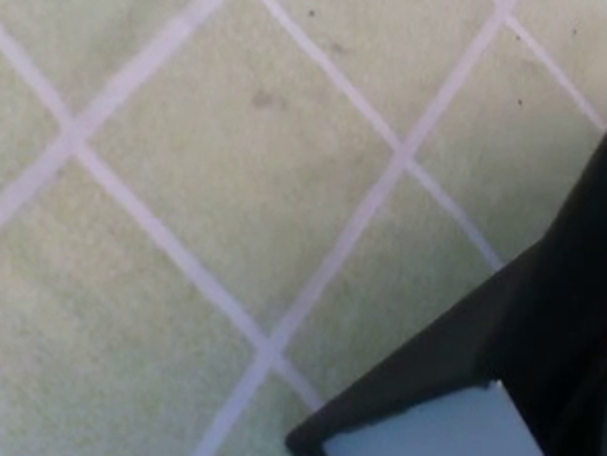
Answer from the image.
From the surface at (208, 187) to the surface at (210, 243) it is 0.8 centimetres.
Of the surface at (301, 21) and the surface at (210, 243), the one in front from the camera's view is the surface at (210, 243).
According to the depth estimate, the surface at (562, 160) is 22.5 centimetres from the camera.
